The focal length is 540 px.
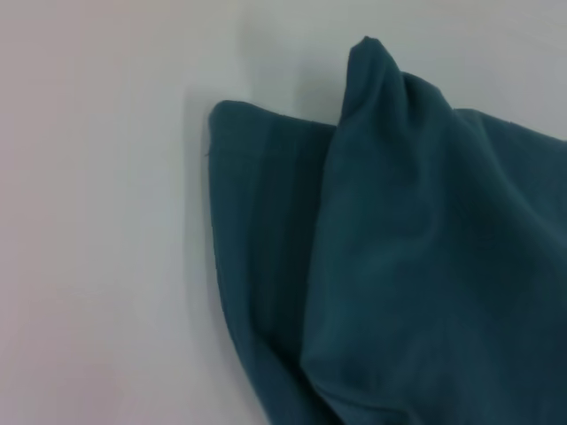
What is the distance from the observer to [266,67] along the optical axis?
0.841 ft

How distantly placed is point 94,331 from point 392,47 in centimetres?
20.9

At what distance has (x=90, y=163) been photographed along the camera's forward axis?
0.21m

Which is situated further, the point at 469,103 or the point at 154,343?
the point at 469,103

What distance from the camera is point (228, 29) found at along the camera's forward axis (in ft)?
0.84

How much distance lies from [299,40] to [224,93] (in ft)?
0.18

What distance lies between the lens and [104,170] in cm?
21.1

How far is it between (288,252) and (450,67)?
0.16 meters

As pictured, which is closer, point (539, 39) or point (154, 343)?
point (154, 343)

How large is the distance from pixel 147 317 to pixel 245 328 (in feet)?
0.12

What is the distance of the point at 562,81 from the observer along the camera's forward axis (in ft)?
1.11

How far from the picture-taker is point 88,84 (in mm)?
220

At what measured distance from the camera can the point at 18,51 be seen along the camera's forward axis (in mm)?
214

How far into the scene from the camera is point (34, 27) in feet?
0.72

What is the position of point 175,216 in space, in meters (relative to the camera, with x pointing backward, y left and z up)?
(-0.215, 0.040, 0.000)

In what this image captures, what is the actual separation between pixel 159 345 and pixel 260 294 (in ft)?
0.14

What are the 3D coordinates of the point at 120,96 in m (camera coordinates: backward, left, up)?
(-0.223, 0.064, 0.049)

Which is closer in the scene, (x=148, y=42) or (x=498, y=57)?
(x=148, y=42)

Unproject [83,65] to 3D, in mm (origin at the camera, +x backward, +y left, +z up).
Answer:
(-222, 79, 61)

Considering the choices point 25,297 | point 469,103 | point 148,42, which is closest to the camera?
point 25,297

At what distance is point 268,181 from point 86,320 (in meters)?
0.09

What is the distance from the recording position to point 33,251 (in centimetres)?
19.1

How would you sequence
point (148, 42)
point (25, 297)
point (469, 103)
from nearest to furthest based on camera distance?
point (25, 297) → point (148, 42) → point (469, 103)
